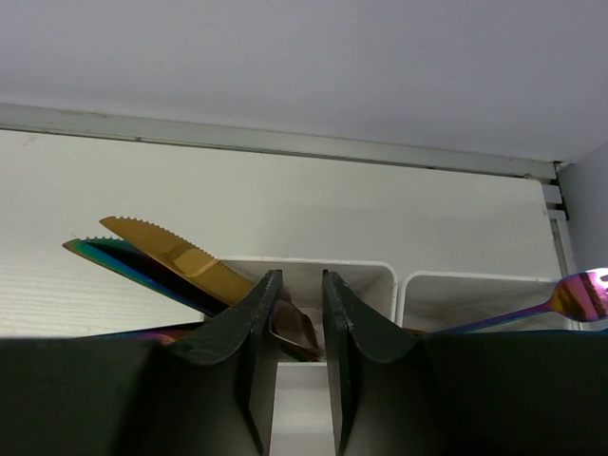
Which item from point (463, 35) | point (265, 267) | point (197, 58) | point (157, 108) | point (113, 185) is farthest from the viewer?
point (157, 108)

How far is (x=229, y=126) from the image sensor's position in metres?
0.364

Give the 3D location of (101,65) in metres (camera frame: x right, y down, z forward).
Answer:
(-0.160, -0.130, 0.297)

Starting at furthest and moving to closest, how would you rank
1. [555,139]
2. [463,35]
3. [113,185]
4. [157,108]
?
[555,139], [157,108], [113,185], [463,35]

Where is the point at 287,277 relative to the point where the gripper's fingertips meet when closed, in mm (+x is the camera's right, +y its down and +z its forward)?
(-7, 7, 52)

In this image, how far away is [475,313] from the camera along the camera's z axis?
0.804 ft

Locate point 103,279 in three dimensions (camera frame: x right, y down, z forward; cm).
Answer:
(-15.5, 4.2, 29.2)

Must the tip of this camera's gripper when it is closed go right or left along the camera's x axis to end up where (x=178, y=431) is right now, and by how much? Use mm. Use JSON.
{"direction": "left", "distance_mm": 16}

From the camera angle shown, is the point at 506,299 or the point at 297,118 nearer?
the point at 506,299

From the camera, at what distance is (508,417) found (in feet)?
0.096

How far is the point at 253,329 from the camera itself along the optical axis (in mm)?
89

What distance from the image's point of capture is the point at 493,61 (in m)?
0.282

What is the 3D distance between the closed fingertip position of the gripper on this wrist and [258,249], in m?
0.173

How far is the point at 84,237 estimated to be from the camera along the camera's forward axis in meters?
0.301

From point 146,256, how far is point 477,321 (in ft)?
0.639

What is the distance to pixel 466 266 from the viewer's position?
339mm

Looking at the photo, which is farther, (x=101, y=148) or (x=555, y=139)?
(x=555, y=139)

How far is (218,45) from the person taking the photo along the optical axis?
276mm

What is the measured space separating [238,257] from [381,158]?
0.244 m

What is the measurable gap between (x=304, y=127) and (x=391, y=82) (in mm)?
96

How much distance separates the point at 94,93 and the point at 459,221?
0.353 meters

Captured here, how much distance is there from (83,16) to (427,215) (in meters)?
0.317

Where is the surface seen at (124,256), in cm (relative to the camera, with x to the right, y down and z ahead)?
(-5.9, 1.0, 12.6)

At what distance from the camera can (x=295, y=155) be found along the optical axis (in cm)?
36.8

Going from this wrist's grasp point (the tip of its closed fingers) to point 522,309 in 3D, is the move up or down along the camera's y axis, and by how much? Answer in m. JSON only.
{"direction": "down", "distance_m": 0.026}

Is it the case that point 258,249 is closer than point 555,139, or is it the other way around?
point 258,249

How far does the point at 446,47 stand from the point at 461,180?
0.140 meters
